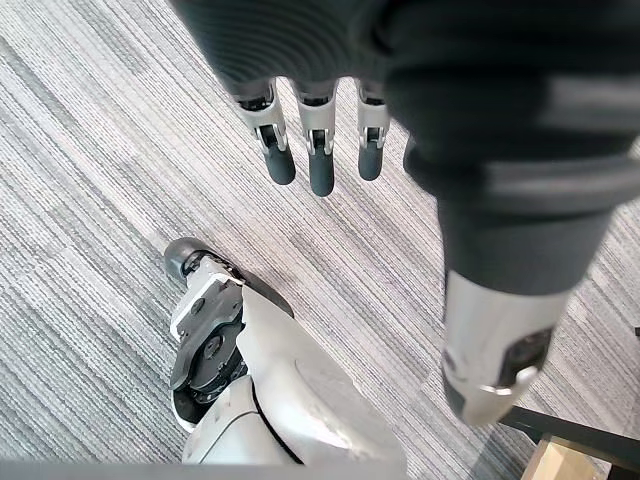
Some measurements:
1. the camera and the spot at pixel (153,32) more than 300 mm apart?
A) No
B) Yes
B)
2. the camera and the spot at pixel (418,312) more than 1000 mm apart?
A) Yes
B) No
B)
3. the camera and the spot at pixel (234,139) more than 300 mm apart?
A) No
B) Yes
B)
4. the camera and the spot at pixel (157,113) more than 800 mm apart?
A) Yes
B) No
B)
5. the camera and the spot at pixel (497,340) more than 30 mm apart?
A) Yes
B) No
A)
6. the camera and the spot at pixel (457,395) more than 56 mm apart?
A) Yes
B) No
A)
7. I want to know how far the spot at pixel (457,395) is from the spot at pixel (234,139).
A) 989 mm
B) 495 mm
B)
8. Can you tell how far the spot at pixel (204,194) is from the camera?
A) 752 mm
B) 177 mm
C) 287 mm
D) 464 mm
D)
